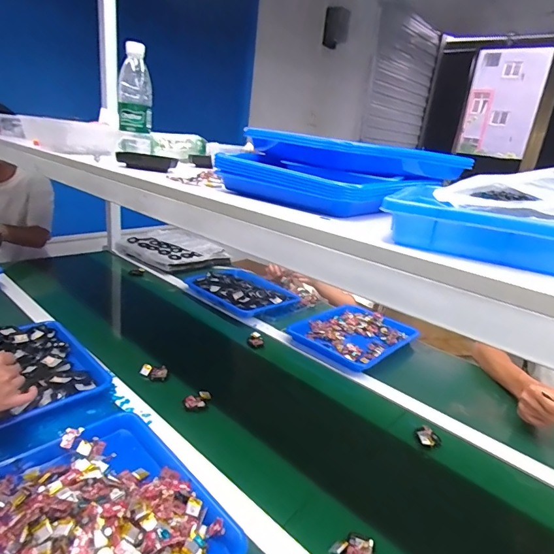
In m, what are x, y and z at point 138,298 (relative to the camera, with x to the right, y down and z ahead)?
(-0.491, 0.076, 1.422)

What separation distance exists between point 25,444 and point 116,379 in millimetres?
183

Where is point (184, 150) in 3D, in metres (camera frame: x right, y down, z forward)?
(-0.216, -0.296, 0.936)

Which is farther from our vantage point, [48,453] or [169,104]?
[169,104]

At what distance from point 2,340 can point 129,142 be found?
0.470 m

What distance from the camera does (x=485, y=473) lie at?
0.757 metres

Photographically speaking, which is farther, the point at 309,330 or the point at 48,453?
the point at 309,330

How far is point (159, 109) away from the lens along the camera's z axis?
806 mm

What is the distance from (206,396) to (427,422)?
0.424m

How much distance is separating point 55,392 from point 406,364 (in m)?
0.779

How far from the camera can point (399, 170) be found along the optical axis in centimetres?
62.9

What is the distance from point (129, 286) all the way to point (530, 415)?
1224mm

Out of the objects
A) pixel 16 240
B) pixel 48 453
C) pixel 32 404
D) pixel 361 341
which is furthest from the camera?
pixel 16 240

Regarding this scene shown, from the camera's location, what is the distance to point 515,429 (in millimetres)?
797

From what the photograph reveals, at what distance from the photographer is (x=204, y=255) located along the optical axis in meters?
1.434

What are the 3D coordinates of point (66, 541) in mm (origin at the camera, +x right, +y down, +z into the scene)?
(-240, 302, 456)

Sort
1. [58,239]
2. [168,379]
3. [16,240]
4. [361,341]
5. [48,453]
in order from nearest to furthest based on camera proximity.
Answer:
[48,453]
[168,379]
[361,341]
[16,240]
[58,239]

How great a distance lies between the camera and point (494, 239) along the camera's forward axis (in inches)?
13.76

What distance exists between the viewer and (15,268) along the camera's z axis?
1.355 metres

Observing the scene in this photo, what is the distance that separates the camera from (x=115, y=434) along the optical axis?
651 mm

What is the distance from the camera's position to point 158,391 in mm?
818

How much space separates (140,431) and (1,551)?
23.8cm

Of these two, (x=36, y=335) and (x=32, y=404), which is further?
(x=36, y=335)
